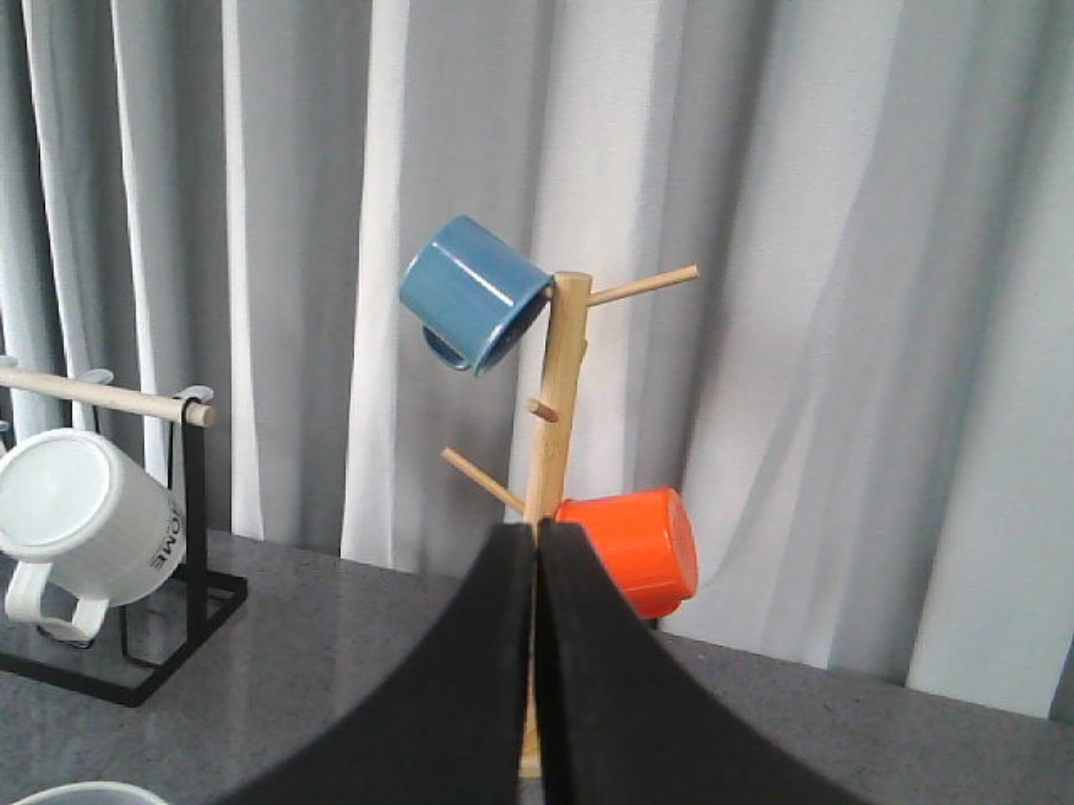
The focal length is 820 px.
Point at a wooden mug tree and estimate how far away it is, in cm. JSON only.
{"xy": [573, 289], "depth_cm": 45.9}
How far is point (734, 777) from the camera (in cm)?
5.9
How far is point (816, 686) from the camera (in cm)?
59.8
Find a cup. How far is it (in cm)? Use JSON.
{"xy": [91, 527], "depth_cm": 45.9}
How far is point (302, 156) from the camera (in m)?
0.634
